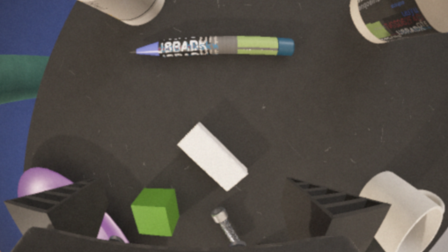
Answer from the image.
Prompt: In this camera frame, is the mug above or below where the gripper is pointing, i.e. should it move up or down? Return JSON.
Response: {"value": "down"}

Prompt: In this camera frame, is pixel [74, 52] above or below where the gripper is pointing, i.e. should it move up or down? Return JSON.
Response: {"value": "up"}

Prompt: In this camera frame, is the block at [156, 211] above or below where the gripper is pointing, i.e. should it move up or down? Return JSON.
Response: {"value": "down"}

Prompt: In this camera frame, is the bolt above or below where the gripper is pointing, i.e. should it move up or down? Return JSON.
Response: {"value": "down"}

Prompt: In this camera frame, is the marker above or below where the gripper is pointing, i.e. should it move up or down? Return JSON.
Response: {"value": "up"}

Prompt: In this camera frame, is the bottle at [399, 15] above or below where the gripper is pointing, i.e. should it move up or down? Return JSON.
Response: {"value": "up"}

